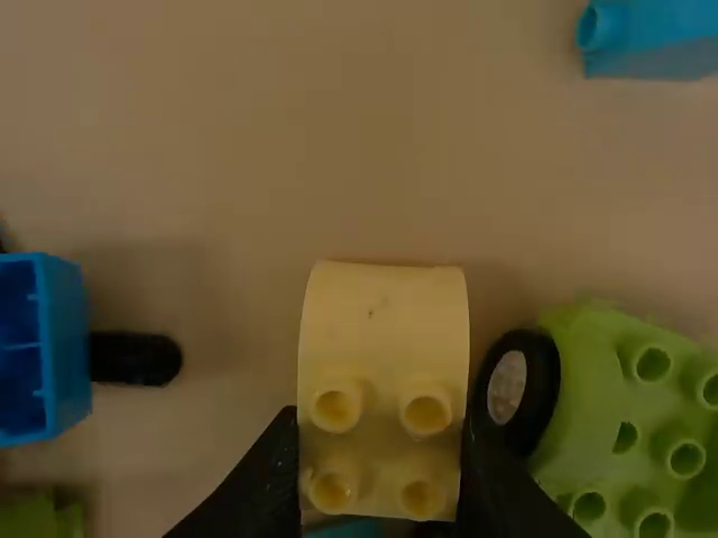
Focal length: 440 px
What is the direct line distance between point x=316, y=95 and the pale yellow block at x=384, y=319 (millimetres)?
Approximately 54 millimetres.
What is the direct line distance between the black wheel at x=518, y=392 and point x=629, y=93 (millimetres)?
Approximately 78 millimetres.
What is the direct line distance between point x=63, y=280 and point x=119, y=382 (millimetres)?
Approximately 27 millimetres.
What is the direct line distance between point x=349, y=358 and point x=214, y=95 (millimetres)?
Approximately 66 millimetres.
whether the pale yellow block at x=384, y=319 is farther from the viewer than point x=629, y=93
No.
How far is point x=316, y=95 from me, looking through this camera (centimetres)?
Somewhere near 10.0 centimetres.
